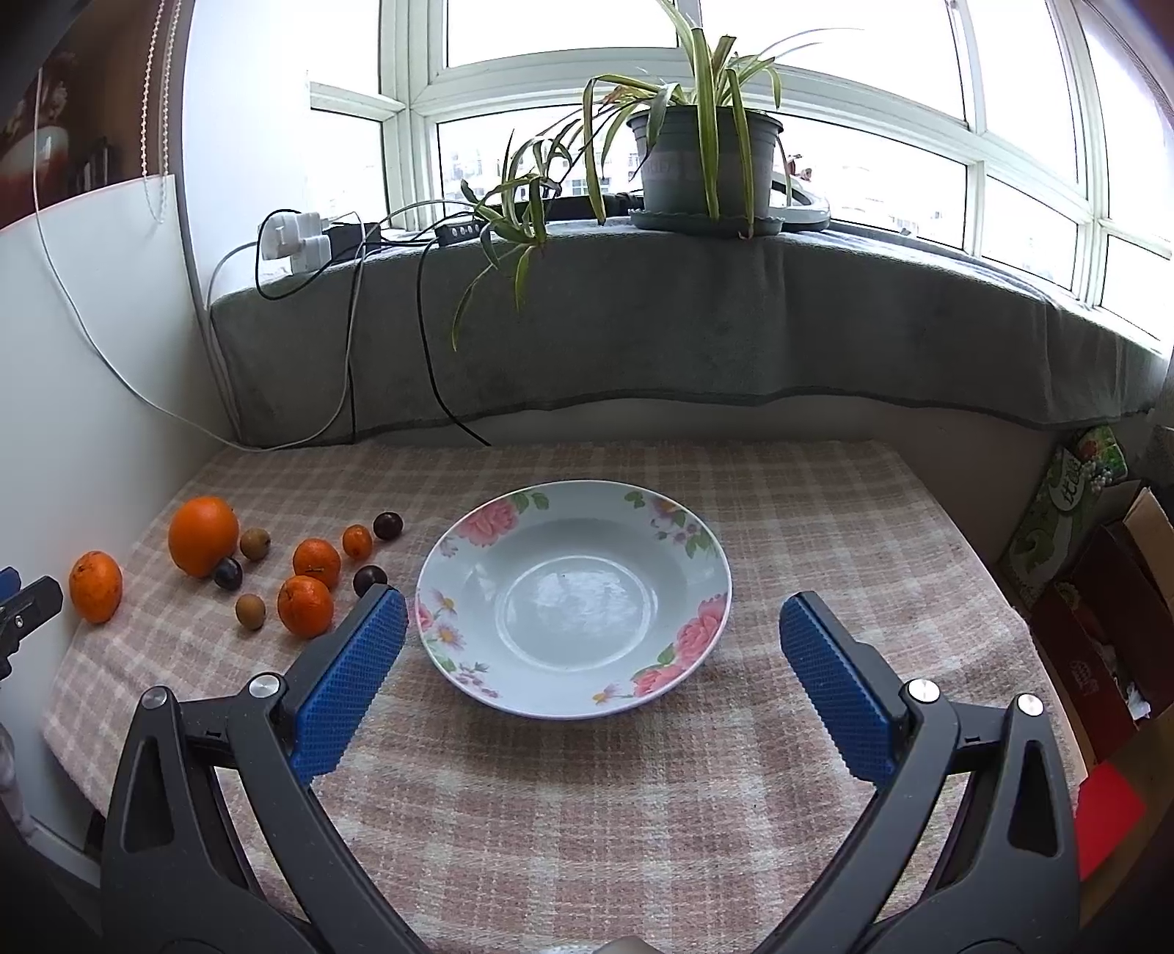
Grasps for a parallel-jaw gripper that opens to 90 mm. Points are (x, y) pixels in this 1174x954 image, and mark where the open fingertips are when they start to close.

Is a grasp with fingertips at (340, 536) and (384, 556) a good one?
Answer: Yes

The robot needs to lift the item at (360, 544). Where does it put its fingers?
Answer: [[335, 538], [387, 555]]

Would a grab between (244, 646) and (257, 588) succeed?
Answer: Yes

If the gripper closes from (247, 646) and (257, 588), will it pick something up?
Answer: Yes

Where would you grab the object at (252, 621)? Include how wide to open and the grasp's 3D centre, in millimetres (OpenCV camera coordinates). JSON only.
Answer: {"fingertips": [[231, 633], [274, 597]], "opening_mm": 47, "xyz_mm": [-245, 109, 247]}

